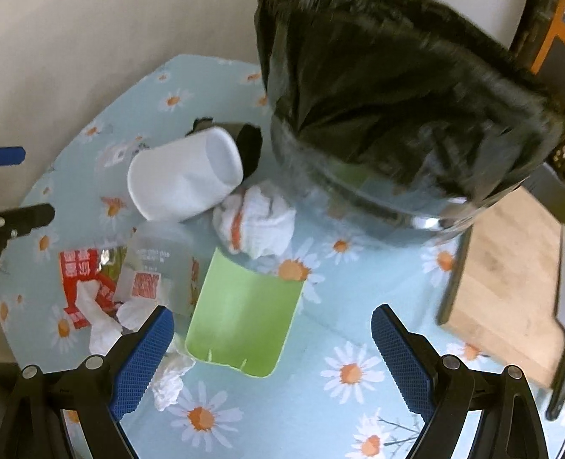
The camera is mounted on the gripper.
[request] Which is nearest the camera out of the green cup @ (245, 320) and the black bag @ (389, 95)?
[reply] the black bag
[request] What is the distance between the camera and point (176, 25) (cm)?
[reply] about 41 centimeters
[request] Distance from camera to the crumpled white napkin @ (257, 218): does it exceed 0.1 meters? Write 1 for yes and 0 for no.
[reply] 1
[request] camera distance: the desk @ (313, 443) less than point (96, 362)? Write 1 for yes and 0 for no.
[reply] 0
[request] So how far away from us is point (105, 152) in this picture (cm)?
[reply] about 31 centimeters
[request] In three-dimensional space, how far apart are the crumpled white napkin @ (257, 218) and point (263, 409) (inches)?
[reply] about 6 inches
